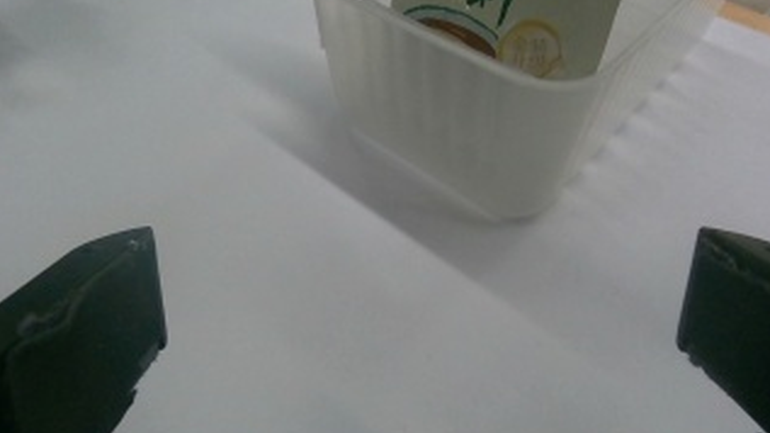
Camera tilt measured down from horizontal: 53°
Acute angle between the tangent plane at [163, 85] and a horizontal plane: 0°
